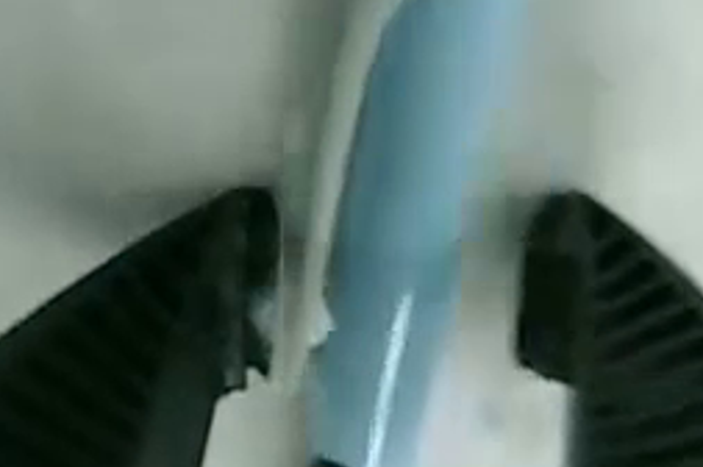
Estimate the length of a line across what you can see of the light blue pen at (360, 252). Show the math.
Physical size ~ 1.8 cm
Edge pixels: (304, 240), (455, 274)
Apparent size = sqrt((455 - 304)**2 + (274 - 240)**2) = 155 px
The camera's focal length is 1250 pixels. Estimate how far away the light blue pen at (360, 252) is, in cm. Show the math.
Distance = focal length * physical size / apparent size = 1250 * 1.8 / 155 = 14.5 cm
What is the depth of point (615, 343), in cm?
10.9
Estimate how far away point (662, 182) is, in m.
0.147
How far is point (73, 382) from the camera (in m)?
0.104
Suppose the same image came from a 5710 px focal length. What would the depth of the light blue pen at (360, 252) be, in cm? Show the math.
Distance = focal length * physical size / apparent size = 5710 * 1.8 / 155 = 66.3 cm
